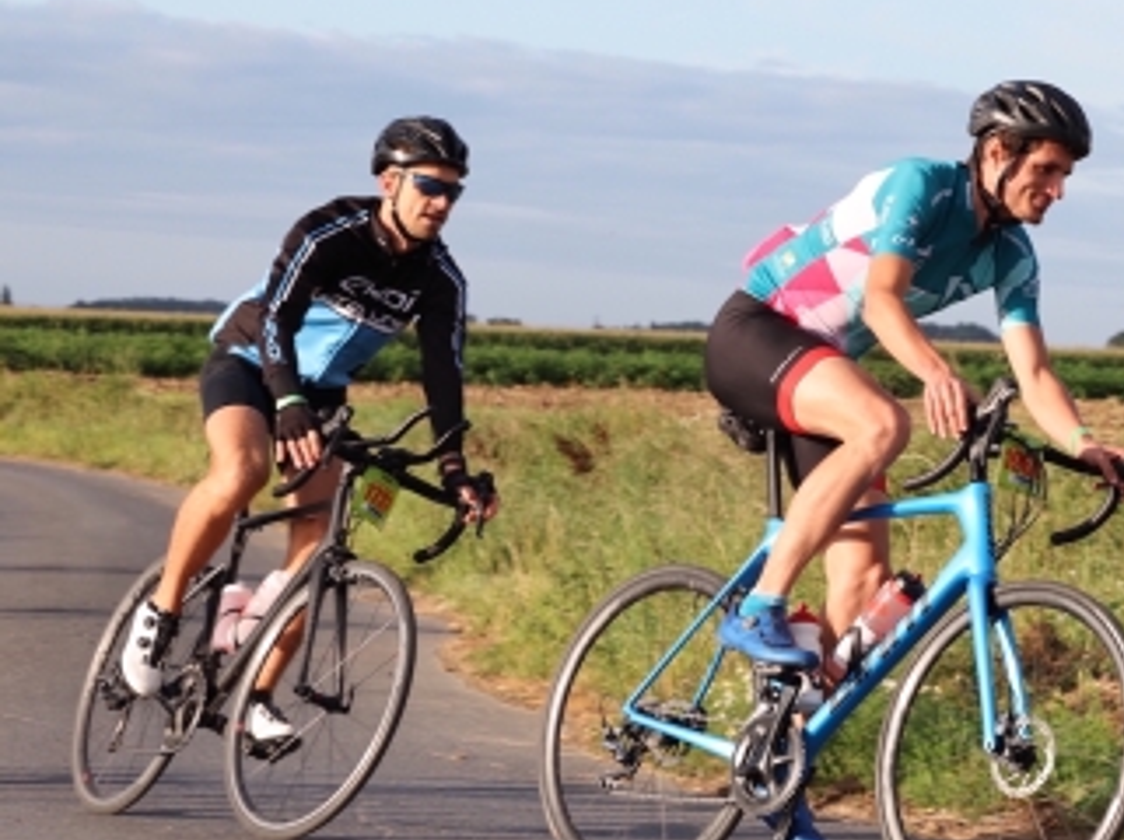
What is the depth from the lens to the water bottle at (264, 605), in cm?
841.8
